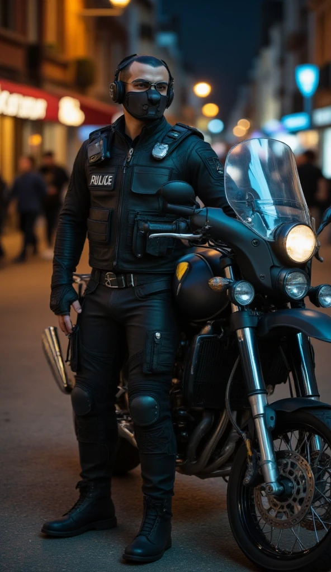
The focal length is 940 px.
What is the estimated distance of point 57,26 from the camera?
2828cm

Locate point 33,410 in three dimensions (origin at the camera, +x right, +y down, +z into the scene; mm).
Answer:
(-844, 794, 6020)

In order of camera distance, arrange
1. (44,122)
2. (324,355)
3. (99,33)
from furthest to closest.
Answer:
(99,33)
(44,122)
(324,355)

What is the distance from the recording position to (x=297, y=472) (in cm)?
324

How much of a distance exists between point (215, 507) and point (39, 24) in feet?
77.4

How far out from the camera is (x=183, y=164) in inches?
148

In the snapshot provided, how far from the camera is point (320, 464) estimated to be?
128 inches

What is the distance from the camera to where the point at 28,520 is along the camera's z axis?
399cm

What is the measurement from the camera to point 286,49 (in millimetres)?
58438

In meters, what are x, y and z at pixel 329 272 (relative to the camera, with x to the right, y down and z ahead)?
(2.40, -0.20, 13.81)

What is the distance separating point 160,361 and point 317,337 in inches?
28.1

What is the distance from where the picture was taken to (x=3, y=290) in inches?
467

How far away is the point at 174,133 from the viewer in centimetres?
380

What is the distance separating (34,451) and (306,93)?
54.2ft

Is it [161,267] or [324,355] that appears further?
[324,355]

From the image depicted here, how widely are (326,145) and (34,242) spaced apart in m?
22.8

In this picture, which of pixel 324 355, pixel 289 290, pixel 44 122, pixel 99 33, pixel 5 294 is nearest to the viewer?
pixel 289 290

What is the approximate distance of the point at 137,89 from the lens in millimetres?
3713

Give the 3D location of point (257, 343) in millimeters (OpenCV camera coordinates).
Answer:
(330, 207, 3379)

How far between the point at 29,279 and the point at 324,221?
387 inches

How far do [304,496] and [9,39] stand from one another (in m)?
21.4

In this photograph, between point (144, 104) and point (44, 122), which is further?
point (44, 122)
